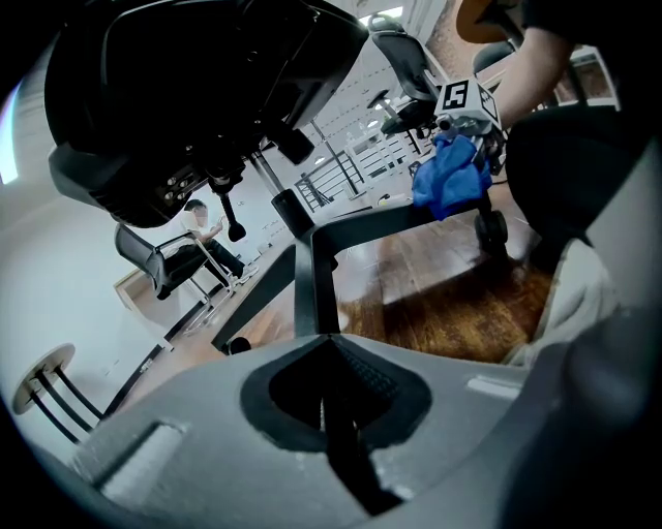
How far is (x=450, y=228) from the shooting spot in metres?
0.327

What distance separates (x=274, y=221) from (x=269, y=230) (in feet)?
0.954

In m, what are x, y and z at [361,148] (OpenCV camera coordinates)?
(0.482, -1.833, 2.169)

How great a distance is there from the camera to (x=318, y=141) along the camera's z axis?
3.246m

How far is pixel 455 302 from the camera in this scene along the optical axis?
0.187 metres

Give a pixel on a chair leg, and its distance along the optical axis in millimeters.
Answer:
(308,284), 162 millimeters

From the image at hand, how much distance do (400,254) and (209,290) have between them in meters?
2.697

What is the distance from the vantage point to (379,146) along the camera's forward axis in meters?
2.346

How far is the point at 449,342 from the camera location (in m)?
0.151

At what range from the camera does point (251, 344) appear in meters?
0.387

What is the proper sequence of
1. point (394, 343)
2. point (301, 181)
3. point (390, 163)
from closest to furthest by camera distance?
1. point (394, 343)
2. point (390, 163)
3. point (301, 181)

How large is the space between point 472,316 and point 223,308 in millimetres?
1326

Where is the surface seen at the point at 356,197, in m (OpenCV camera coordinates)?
(0.358, -0.929, 2.145)

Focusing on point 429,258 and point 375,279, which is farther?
point 375,279

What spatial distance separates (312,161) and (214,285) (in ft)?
11.529

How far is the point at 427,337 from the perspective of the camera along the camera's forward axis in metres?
0.175

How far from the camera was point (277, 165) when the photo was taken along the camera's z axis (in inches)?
140.93

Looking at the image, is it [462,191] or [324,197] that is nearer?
[462,191]
